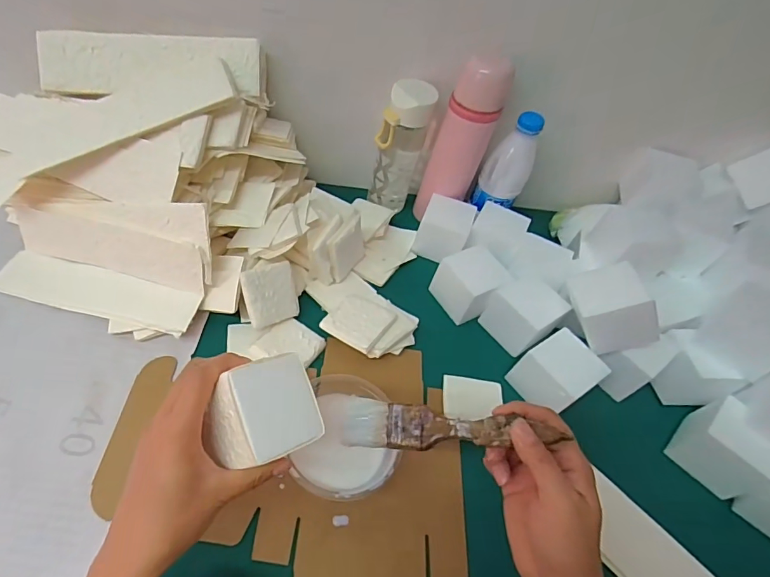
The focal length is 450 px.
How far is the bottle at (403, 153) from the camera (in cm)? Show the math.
Endpoints: (420, 80), (379, 204)
Actual span ≈ 18.2 cm
Apparent span = sqrt((420 - 379)^2 + (204 - 80)^2) = 131 px
Distance = focal length * actual span / apparent span = 450 * 18.2 / 131 = 62.5 cm
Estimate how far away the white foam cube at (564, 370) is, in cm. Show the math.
Endpoints: (524, 400), (587, 346)
Actual span ≈ 9.4 cm
Apparent span = sqrt((587 - 524)^2 + (400 - 346)^2) = 83 px
Distance = focal length * actual span / apparent span = 450 * 9.4 / 83 = 51.0 cm
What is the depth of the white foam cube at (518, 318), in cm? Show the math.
Endpoints: (494, 339), (548, 286)
Actual span ≈ 9.4 cm
Apparent span = sqrt((548 - 494)^2 + (339 - 286)^2) = 76 px
Distance = focal length * actual span / apparent span = 450 * 9.4 / 76 = 55.7 cm
